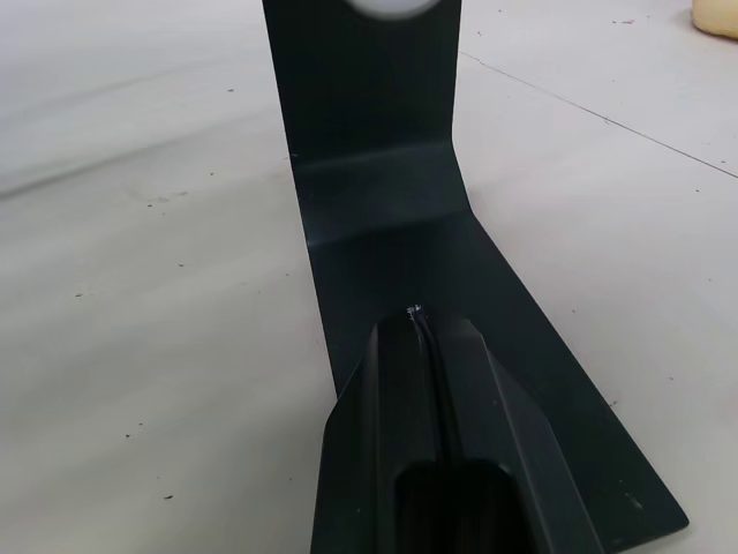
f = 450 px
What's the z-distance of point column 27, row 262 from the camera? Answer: 13.5 centimeters
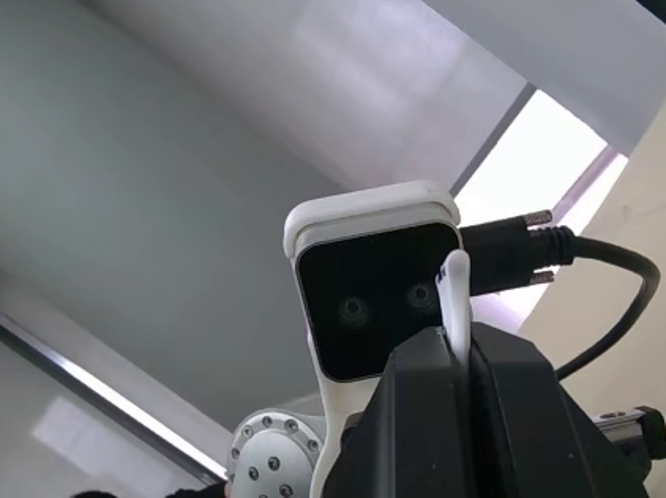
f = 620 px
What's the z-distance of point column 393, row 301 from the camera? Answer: 16.0 centimeters
